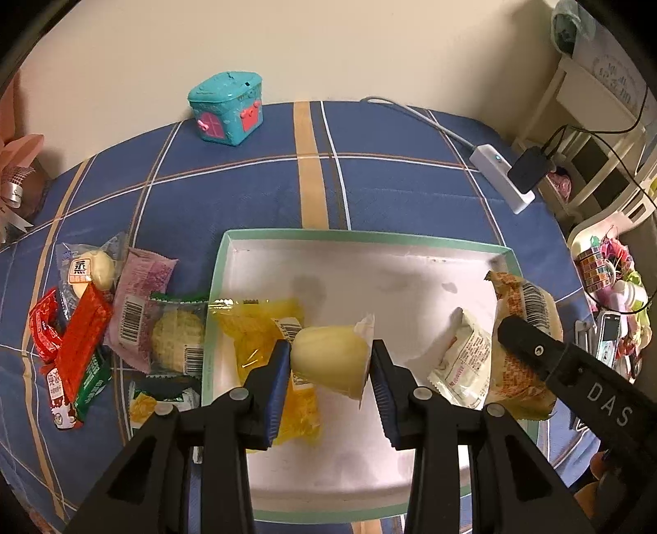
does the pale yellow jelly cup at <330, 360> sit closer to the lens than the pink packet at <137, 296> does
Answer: yes
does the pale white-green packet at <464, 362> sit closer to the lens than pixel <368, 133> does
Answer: yes
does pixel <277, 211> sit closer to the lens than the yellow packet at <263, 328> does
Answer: no
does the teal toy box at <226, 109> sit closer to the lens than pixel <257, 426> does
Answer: no
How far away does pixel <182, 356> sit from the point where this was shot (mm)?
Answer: 168
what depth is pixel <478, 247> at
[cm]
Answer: 22.4
